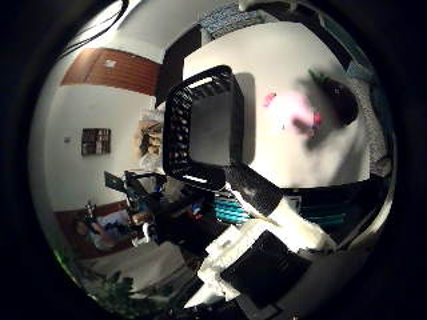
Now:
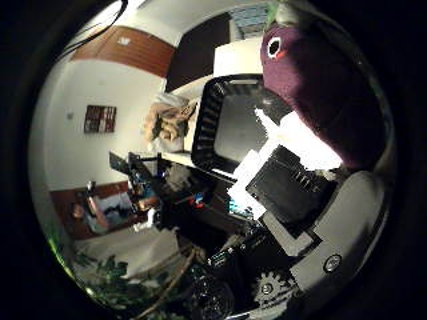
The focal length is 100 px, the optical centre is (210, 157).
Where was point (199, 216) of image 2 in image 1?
[200, 227]
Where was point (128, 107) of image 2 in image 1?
[122, 128]
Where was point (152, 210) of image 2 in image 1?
[146, 223]
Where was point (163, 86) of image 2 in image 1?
[152, 104]
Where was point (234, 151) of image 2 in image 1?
[208, 154]
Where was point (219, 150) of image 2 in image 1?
[194, 156]
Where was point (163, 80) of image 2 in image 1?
[152, 99]
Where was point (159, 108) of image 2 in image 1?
[145, 125]
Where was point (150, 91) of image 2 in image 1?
[140, 110]
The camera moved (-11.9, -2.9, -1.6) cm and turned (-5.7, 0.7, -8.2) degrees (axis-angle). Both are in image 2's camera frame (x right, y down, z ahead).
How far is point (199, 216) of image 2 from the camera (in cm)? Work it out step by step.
Match in image 1: (200, 227)
Lens distortion: too large to triangulate
Depth by eye ~ 155.0 cm
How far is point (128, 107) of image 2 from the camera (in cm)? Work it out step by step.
Match in image 1: (122, 128)
Lens distortion: too large to triangulate
Depth by eye ~ 166.4 cm
